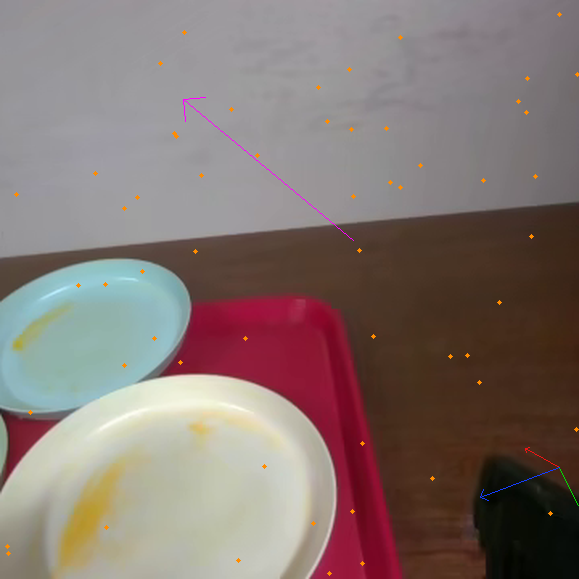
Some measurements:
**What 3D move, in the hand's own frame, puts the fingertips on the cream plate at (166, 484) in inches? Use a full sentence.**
I can touch the cream plate at (166, 484) with my fingertips by moving 1.4 inches to the left, 6.4 inches down and 6.3 inches forward.

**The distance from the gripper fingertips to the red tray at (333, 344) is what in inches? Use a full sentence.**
The Euclidean distance from the gripper fingertips to the red tray at (333, 344) is 12.4 inches.

